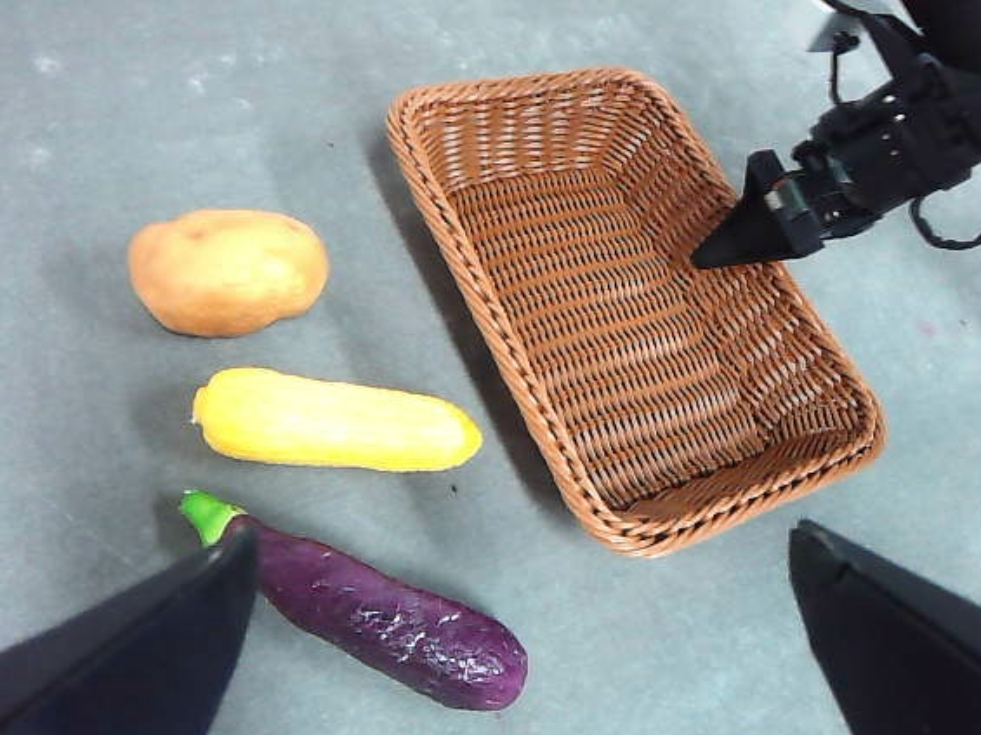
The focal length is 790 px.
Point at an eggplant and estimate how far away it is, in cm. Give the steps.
Location: (377, 607)
Edge pixels: (200, 537), (523, 686)
Size in pixels = √((523 − 200)² + (686 − 537)²) = 356 px
Real size ≈ 15.5 cm
Distance from the camera = focal length × real size / size in pixels = 790 × 15.5 / 356 = 34.4 cm
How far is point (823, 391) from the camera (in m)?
0.448
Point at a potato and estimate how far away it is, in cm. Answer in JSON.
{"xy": [228, 273], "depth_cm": 37.6}
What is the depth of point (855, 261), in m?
0.589
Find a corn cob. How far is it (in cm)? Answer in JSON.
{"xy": [335, 421], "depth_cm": 36.8}
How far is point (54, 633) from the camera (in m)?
0.093
